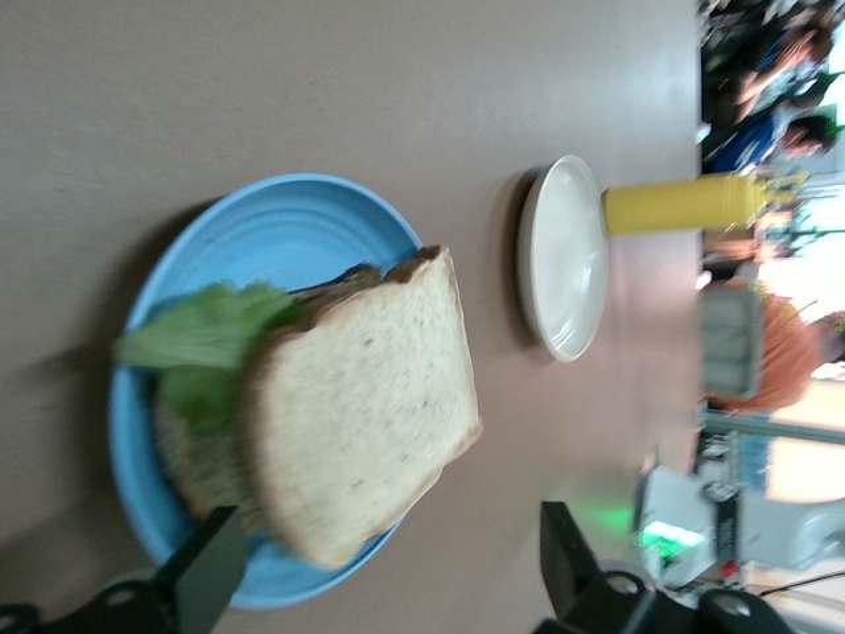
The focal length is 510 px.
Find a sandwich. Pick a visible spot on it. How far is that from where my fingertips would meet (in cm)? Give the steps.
Where the fingertips would meet: pixel (394, 516), depth: about 16.4 cm
Sandwich: pixel (314, 408), depth: about 19.3 cm
Ahead = object depth - fingertip depth = 19.3 - 16.4 = 2.9 cm
Right of the fingertips: about -3.2 cm
Down from the fingertips: about -3.0 cm
Straight-line distance = sqrt(ahead^2 + right^2 + down^2) = sqrt(2.9^2 + (-3.2)^2 + (-3.0)^2) = 5.3 cm
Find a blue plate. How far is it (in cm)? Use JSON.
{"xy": [292, 230], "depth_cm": 24.6}
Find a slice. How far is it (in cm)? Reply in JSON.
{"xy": [359, 403], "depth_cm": 21.1}
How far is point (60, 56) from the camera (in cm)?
17.2
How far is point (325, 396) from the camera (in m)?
0.197
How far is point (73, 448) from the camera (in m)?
0.178
